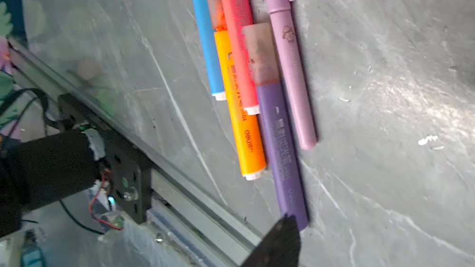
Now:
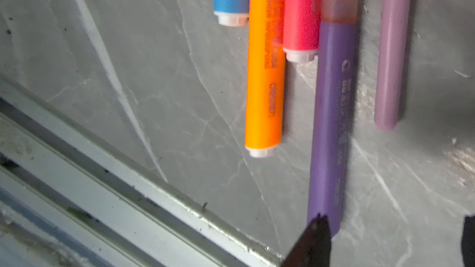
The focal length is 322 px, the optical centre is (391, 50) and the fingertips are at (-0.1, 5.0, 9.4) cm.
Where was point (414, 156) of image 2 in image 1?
[336, 166]
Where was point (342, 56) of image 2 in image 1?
[273, 105]
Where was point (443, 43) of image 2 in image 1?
[328, 80]
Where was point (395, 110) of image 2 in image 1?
[311, 133]
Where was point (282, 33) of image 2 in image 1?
[241, 98]
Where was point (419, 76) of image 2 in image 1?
[322, 106]
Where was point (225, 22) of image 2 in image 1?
[220, 98]
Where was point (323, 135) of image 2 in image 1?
[273, 158]
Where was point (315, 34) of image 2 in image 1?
[255, 95]
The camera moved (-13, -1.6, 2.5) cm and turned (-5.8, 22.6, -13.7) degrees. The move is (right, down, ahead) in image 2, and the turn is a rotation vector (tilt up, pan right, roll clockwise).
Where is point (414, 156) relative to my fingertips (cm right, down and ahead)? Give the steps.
Match in image 1: (336, 166)
Lens distortion: small
Corrected for the turn = (336, 166) rotated by (5.8, -22.6, 13.7) degrees = (165, 112)
Shift in x = 165 - 414 = -249 px
Pixels from centre = 165 - 391 = -226 px
Depth = (focal length * move right - pixels from centre * move ahead) / shift = (322 * (-13) - (-226) * 2.5) / (-249) = (-4186 - (-565)) / (-249) = -3621 / (-249) = 14.5 cm
Right of the camera ~ 1.0 cm
Down from the camera ~ 4.5 cm
Offset = (right, down, depth) - fingertips = (1.0, 4.5, 14.5) - (-0.1, 5.0, 9.4) = (1.1, -0.5, 5.1) cm
Between the fingers? no
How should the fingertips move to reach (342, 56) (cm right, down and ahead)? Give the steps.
Match in image 1: (273, 105)
Lens distortion: small
Corrected for the turn = (273, 105) rotated by (5.8, -22.6, 13.7) degrees = (87, 27)
Shift in x = 87 - 342 = -255 px
Pixels from centre = 87 - 391 = -304 px
Depth = (focal length * move right - pixels from centre * move ahead) / shift = (322 * (-13) - (-304) * 2.5) / (-255) = (-4186 - (-760)) / (-255) = -3426 / (-255) = 13.4 cm
Right of the camera = (x - centre x) * depth / focal length = (342 - 391) * 13.4 / 322 = -2.0 cm
Down from the camera = (y - centre y) * depth / focal length = (56 - 50) * 13.4 / 322 = 0.2 cm
Offset = (right, down, depth) - fingertips = (-2.0, 0.2, 13.4) - (-0.1, 5.0, 9.4) = (-1.9, -4.8, 4.0) cm
Between the fingers? no
